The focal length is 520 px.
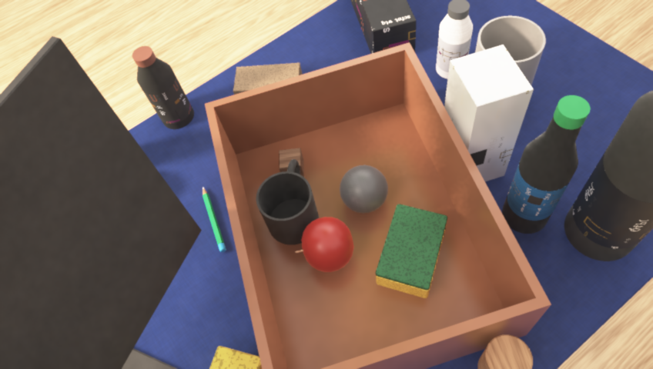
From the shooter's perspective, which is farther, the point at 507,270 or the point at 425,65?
the point at 425,65

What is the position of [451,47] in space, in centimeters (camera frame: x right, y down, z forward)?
(19.0, -20.8, 79.1)

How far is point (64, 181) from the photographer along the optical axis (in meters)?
0.431

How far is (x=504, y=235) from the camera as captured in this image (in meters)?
0.575

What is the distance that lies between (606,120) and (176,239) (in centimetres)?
63.5

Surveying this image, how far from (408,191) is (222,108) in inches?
11.32

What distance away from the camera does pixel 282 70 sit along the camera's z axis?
0.854m

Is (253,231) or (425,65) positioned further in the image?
(425,65)

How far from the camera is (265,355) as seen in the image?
0.538 metres

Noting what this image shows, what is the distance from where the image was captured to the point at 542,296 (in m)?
0.536

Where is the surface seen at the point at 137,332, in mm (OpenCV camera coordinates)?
(-216, 170, 598)

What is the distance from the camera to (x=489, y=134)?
643mm

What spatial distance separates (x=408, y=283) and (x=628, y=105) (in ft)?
1.479

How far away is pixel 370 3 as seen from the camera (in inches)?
33.68

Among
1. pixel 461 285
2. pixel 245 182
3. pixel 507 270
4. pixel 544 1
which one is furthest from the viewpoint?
pixel 544 1

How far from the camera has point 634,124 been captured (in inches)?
19.47

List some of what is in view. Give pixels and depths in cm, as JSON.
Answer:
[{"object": "box", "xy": [487, 106], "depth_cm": 59.1}, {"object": "sponge", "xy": [411, 250], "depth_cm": 66.2}, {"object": "pencil", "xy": [213, 221], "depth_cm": 75.5}, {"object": "mug", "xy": [286, 204], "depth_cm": 75.8}]

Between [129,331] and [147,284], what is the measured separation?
55 mm
